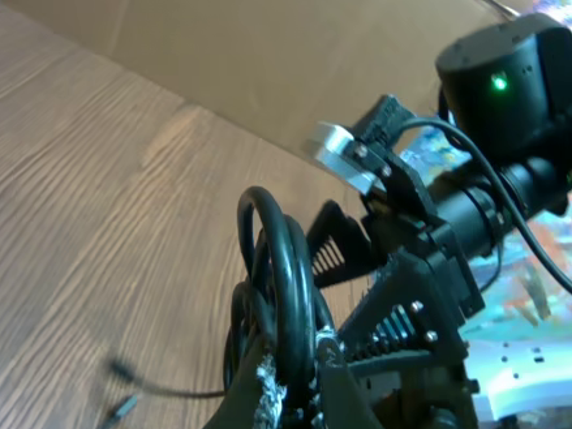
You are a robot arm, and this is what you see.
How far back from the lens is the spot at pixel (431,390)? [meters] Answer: Approx. 0.392m.
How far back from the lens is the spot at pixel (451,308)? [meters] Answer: Approx. 0.211m.
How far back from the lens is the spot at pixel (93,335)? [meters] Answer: Approx. 0.441m.
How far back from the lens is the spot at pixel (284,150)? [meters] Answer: Approx. 0.907m.
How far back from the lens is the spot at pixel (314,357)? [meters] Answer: Approx. 0.080m.
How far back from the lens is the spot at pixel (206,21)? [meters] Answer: Approx. 0.759m.
